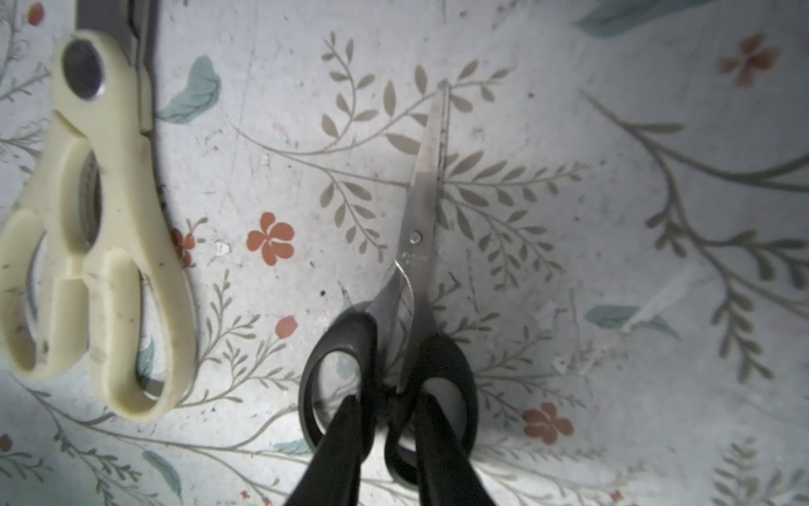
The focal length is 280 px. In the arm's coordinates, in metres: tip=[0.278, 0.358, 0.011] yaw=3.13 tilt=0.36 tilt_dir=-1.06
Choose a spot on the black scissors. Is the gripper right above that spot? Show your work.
Black scissors: pixel (419, 206)
Spot straight below the gripper: (408, 412)
Gap right in the picture ≈ 0.003 m
Gap up in the picture ≈ 0.063 m
Picture right, in the arm's axes = (cos(yaw), sin(yaw)) = (cos(3.13), sin(3.13)) = (-1.000, 0.012)
Picture up, in the arm's axes = (-sin(yaw), cos(yaw)) = (-0.012, -1.000)
Move = gap right * picture right + gap up * picture up = 0.003 * (-1.000, 0.012) + 0.063 * (-0.012, -1.000) = (-0.004, -0.063) m
New position = tip + move = (0.278, 0.358) + (-0.004, -0.063) = (0.274, 0.295) m
Length of the move = sqrt((-0.004)^2 + (-0.063)^2) = 0.063 m
Lined up (within 0.02 m)? 0.063 >= 0.02, so no
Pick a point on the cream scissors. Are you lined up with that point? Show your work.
Cream scissors: pixel (100, 246)
Spot straight below the gripper: (408, 412)
Gap right in the picture ≈ -0.101 m
Gap up in the picture ≈ 0.051 m
Picture right, in the arm's axes = (cos(yaw), sin(yaw)) = (cos(3.13), sin(3.13)) = (-1.000, 0.012)
Picture up, in the arm's axes = (-sin(yaw), cos(yaw)) = (-0.012, -1.000)
Move = gap right * picture right + gap up * picture up = -0.101 * (-1.000, 0.012) + 0.051 * (-0.012, -1.000) = (0.100, -0.052) m
New position = tip + move = (0.278, 0.358) + (0.100, -0.052) = (0.378, 0.306) m
Length of the move = sqrt(0.100^2 + (-0.052)^2) = 0.113 m
Lined up (within 0.02 m)? 0.113 >= 0.02, so no
